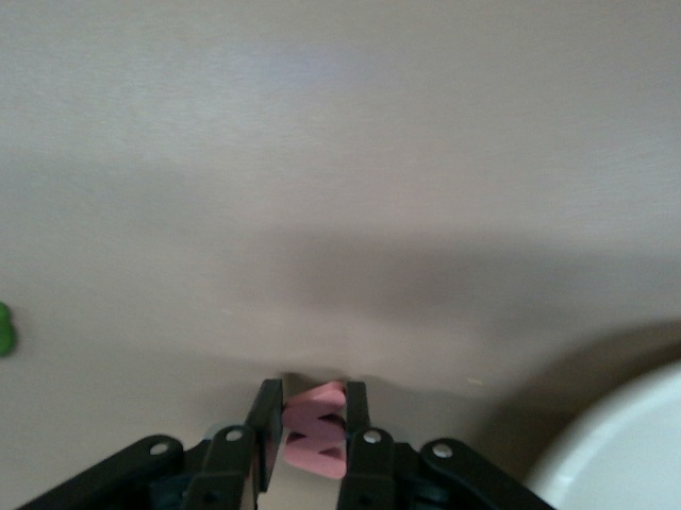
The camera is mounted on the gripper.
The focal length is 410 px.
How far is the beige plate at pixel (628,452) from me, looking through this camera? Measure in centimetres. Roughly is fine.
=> about 16 centimetres
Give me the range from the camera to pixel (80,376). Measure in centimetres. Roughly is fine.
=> about 17 centimetres
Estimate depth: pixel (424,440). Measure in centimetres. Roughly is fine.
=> about 17 centimetres
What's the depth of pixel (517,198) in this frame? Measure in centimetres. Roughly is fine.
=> about 15 centimetres
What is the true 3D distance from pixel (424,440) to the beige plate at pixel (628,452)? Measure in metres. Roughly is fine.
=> about 0.08 metres
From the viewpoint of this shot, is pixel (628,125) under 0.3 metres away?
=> yes
